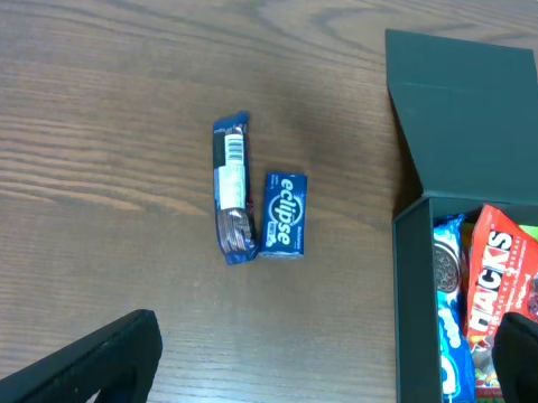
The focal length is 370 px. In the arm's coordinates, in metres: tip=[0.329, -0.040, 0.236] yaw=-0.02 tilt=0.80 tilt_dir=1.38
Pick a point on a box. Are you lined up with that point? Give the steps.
Box: at (492, 151)
Where the gripper would land if lowered straight down: (274, 326)
Offset right in the picture ≈ 0.199 m
Offset up in the picture ≈ 0.162 m
Picture right, in the arm's axes = (cos(yaw), sin(yaw)) = (cos(-0.02), sin(-0.02)) = (1.000, -0.020)
Picture up, in the arm's axes = (-sin(yaw), cos(yaw)) = (0.020, 1.000)
Move = offset right * picture right + offset up * picture up = 0.199 * (1.000, -0.020) + 0.162 * (0.020, 1.000) = (0.202, 0.158) m
Target = tip + move = (0.329, -0.040) + (0.202, 0.158) = (0.531, 0.118) m
Length of the move = sqrt(0.202^2 + 0.158^2) = 0.256 m
Lined up (within 0.02 m)? 0.256 >= 0.02, so no
